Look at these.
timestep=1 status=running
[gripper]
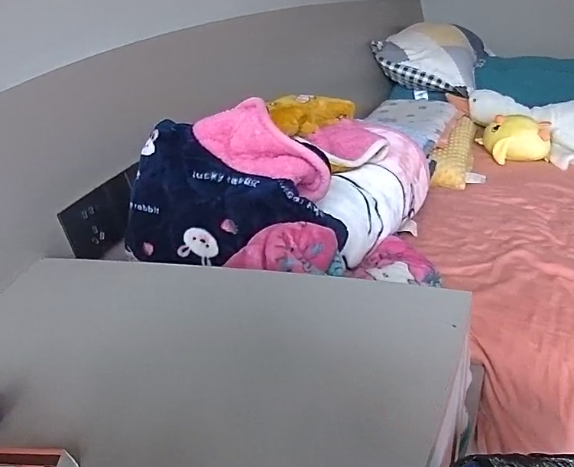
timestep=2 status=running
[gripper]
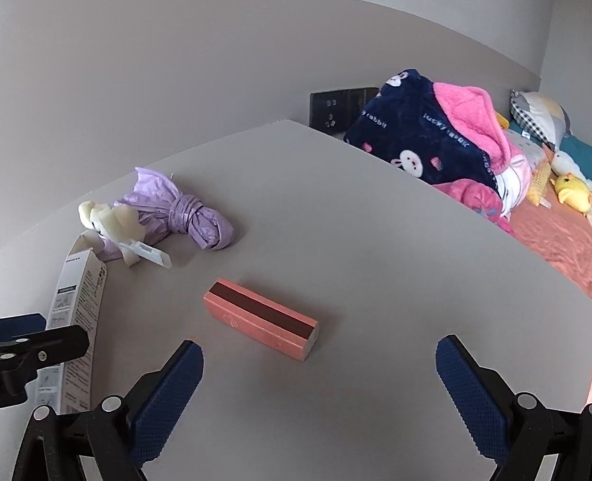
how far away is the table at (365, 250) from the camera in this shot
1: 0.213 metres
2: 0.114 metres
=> 1
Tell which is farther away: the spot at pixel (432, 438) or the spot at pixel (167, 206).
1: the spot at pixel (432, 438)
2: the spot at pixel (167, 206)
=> 2
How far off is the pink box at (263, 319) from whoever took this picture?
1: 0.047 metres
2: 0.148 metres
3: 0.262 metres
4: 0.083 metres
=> 2
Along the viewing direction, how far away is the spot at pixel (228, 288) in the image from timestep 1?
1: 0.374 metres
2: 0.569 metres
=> 1
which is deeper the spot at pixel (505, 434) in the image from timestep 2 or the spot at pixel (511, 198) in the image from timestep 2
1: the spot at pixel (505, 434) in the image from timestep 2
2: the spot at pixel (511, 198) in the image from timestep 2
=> 2
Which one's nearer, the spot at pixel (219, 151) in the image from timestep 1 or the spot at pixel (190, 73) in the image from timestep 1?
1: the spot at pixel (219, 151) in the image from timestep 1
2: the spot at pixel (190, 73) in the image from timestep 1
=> 1
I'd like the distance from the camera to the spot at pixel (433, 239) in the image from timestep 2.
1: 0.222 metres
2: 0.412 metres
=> 1
